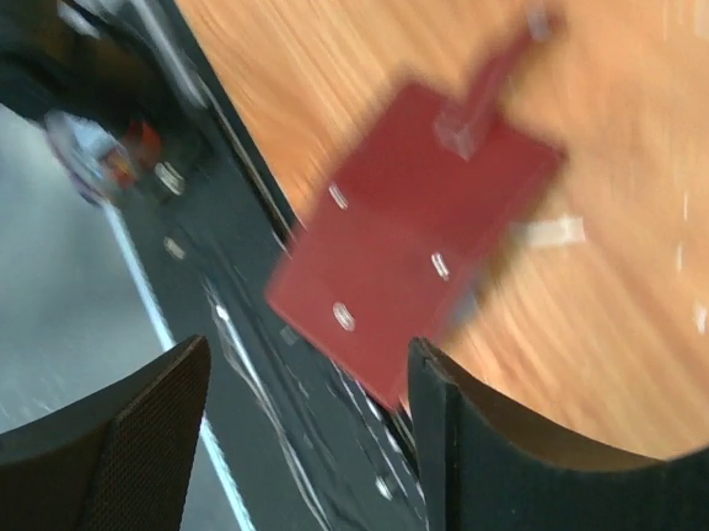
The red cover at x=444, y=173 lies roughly 0.153 meters from the fingertips.
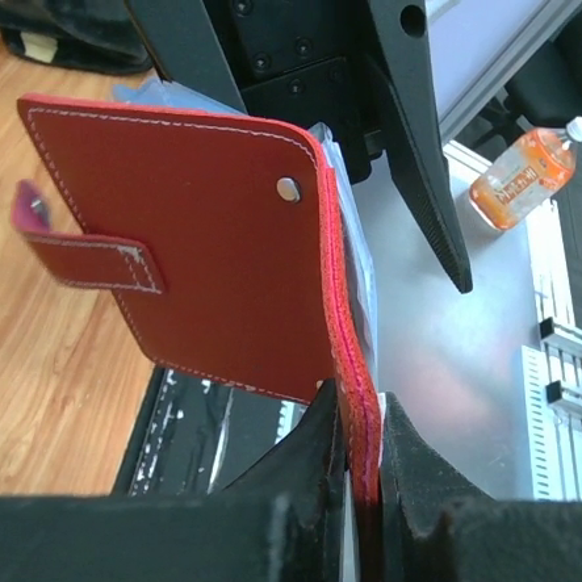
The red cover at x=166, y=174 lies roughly 0.072 meters from the fingertips.
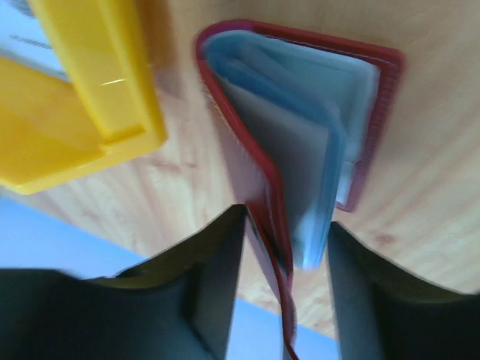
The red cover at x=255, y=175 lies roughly 0.043 meters from the fingertips.
